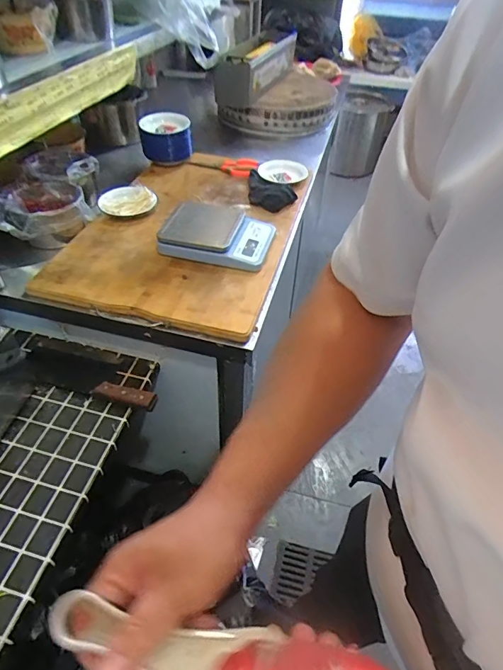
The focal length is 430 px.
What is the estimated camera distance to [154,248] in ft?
3.08

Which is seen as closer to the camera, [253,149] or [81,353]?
[81,353]

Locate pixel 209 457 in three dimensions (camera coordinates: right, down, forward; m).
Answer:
(-0.110, 0.321, 1.119)

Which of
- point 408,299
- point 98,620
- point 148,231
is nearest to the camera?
point 98,620

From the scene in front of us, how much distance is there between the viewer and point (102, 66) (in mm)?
994

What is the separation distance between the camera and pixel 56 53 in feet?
3.01

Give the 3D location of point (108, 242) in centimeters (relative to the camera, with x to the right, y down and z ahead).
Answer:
(-30.4, -19.7, 91.4)

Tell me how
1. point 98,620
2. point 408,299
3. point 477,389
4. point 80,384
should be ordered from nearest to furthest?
point 477,389 < point 98,620 < point 408,299 < point 80,384

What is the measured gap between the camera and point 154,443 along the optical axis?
109.6 cm

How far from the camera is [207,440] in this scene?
40.82 inches

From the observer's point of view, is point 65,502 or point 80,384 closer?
point 65,502

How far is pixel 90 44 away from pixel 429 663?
1.24 metres

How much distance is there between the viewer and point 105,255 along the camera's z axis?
2.895 ft

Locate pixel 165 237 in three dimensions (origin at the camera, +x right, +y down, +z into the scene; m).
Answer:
(-0.176, -0.199, 0.877)

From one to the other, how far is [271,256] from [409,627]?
2.356ft

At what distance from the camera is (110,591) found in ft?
0.93

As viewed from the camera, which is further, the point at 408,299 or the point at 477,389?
the point at 408,299

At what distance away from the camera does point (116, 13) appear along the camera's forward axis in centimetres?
126.0

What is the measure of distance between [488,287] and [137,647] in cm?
28.5

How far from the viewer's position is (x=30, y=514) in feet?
2.12

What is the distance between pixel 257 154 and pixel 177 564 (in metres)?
1.31

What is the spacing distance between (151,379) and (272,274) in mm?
324

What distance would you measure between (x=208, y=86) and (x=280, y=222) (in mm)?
1329
